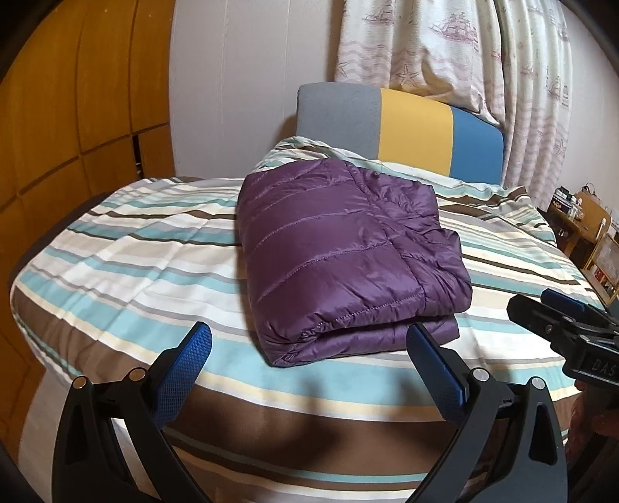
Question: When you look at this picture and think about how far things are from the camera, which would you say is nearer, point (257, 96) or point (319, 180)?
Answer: Point (319, 180), it seems.

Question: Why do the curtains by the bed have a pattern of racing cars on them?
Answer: They don't; the pattern shows sailing ships.

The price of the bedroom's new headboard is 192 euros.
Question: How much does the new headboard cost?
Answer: 192 euros

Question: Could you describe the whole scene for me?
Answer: A folded, puffy purple item lies on a bed with a striped cover in blue, brown, cream and white. Behind it are a headboard in grey, yellow and blue and patterned curtains, with wooden panels on the left and a cluttered desk on the right. Dark gripper fingers reach in from the bottom, and another gripper is visible at the right edge.

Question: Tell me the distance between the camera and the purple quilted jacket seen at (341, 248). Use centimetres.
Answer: 20.8 cm from the camera.

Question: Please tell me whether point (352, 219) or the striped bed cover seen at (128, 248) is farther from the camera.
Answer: Looks like the striped bed cover seen at (128, 248).

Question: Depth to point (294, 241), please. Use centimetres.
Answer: 21.5 cm.

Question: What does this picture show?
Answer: A gripper's view of a folded purple quilted item lying on a striped bed in a bedroom.

